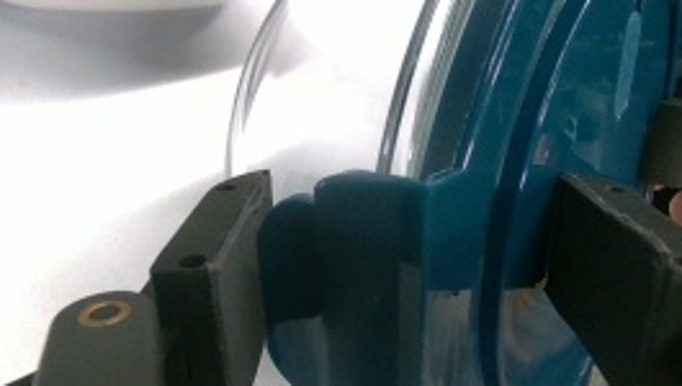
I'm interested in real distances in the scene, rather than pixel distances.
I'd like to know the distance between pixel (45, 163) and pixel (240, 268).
9.9 cm

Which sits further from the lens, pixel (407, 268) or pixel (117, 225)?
pixel (117, 225)

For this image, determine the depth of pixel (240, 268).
8.7 cm

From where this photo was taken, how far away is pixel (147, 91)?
18.9 cm

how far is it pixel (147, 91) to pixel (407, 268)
13.6 cm

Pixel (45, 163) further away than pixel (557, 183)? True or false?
true

